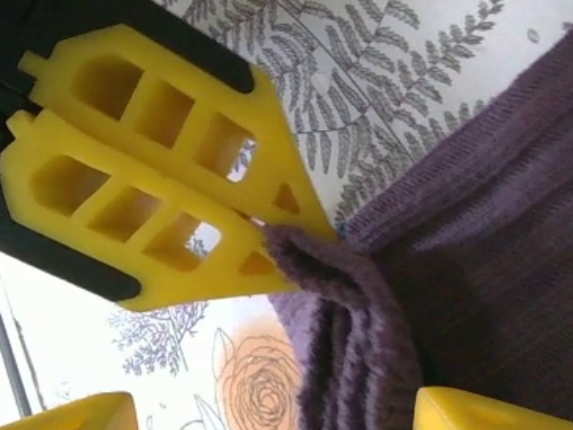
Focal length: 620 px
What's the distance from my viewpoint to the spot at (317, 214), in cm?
11.8 cm
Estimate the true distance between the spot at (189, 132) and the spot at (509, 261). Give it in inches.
2.7 in
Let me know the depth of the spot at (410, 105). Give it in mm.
153 mm
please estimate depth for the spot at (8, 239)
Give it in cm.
10.5 cm
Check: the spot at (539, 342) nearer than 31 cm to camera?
yes
